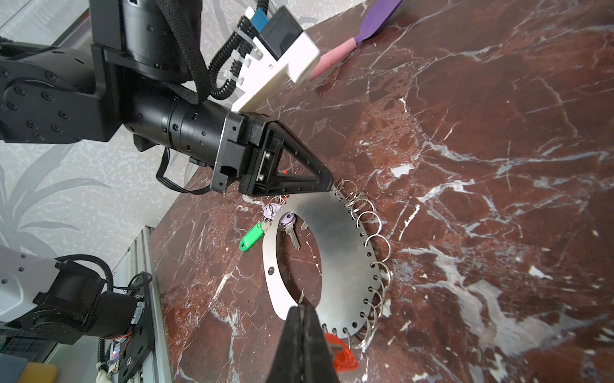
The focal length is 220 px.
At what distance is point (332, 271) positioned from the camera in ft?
0.669

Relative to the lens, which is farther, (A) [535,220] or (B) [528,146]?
(B) [528,146]

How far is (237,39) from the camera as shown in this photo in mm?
168

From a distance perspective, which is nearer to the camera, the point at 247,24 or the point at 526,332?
the point at 526,332

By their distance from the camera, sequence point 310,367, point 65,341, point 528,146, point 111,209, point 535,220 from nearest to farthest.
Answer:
1. point 310,367
2. point 535,220
3. point 528,146
4. point 65,341
5. point 111,209

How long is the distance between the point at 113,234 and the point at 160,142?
59.5 centimetres

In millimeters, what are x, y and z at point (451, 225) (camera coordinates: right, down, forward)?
(120, 24, 171)

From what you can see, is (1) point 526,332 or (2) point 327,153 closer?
(1) point 526,332

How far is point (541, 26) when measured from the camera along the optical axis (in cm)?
20.4

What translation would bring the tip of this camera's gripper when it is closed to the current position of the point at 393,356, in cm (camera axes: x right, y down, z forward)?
(6.8, 5.8, 5.9)

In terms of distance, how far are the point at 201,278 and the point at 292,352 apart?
0.325m

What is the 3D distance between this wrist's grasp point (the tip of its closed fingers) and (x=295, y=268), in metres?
0.150

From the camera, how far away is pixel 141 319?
373mm

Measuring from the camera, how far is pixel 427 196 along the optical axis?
193mm

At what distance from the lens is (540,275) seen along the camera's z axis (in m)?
0.130

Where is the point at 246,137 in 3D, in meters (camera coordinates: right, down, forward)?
(-0.043, -0.042, 0.177)

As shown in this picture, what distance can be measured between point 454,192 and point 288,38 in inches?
6.98

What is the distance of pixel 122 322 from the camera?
0.357 metres

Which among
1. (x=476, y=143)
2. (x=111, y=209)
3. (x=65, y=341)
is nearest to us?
(x=476, y=143)

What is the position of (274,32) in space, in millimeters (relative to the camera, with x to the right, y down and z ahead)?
(-18, -114, 163)

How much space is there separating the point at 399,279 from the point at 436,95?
7.60 inches

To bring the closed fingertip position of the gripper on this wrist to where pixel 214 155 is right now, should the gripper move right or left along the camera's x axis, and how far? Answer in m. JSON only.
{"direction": "left", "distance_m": 0.076}

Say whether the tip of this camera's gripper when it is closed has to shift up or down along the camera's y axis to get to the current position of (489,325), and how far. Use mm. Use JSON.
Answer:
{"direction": "down", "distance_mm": 26}

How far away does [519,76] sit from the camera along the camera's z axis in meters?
0.194

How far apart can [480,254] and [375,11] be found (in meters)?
0.408

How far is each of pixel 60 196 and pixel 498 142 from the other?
83.2 centimetres

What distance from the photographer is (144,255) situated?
53.7 centimetres
